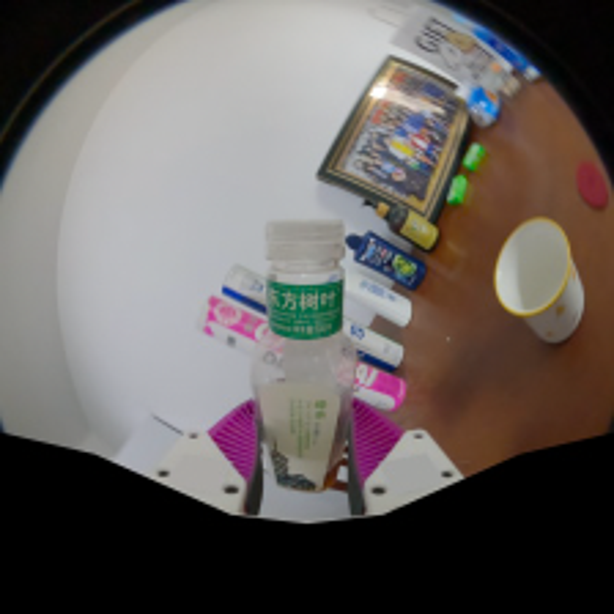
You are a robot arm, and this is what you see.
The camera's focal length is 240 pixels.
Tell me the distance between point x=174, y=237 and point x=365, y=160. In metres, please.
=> It's about 0.652 metres.
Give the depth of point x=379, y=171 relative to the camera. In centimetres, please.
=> The depth is 55.1 centimetres.
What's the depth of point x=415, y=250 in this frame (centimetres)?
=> 61.6 centimetres or so.
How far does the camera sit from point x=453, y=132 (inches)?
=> I'd say 17.9 inches.
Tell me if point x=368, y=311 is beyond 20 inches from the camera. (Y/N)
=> Y.
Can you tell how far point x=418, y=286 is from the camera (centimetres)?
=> About 52.4 centimetres from the camera.
